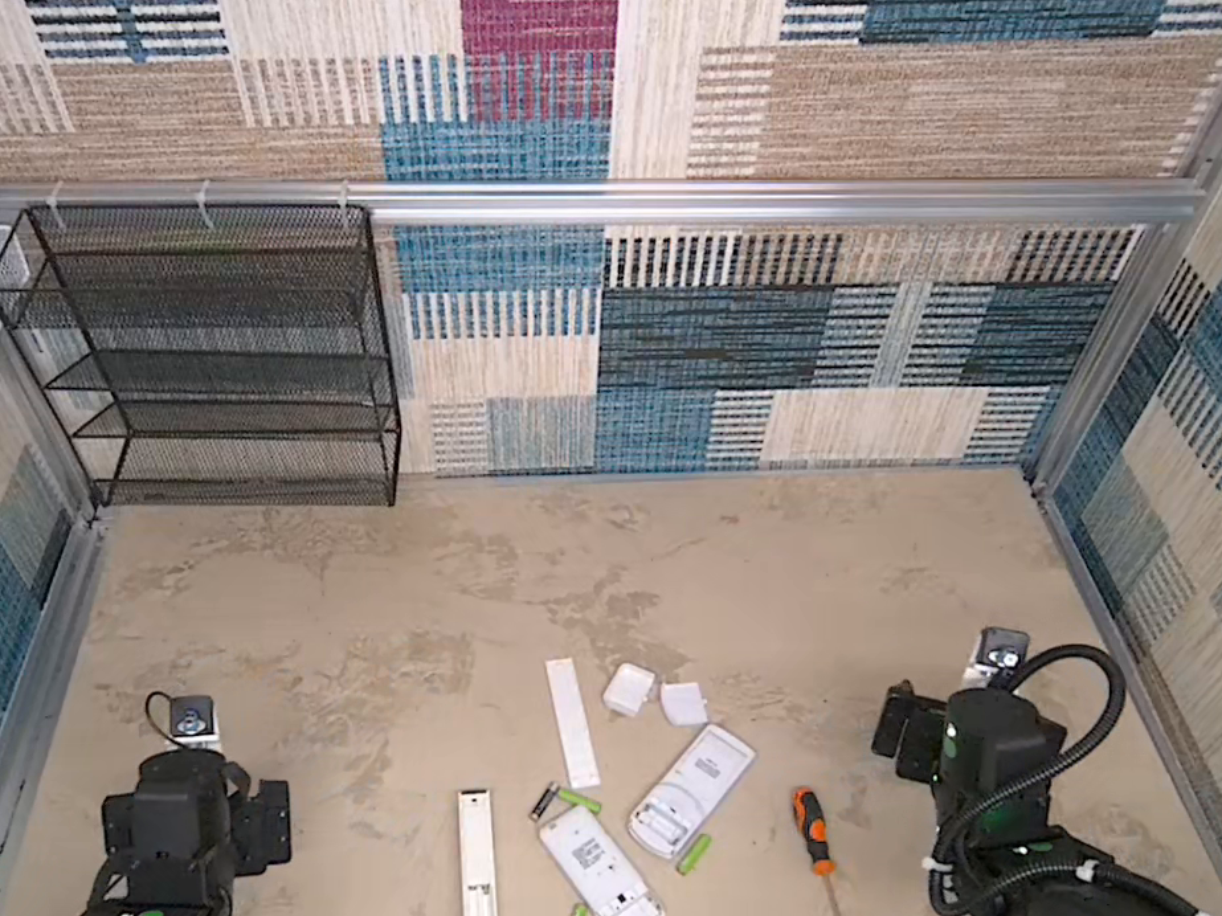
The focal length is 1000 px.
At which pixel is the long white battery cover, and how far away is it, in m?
(565, 685), 1.052 m
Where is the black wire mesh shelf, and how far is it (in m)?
(178, 352), 1.122 m
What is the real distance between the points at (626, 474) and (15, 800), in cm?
77.9
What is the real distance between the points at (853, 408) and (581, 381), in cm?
33.5
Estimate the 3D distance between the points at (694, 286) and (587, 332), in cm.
12.8
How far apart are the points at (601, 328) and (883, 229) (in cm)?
31.0
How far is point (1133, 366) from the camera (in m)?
1.113
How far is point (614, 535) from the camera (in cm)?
118.4
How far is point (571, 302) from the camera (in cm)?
109.8
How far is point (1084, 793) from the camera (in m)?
0.973
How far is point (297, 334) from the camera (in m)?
1.122
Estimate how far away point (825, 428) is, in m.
1.246
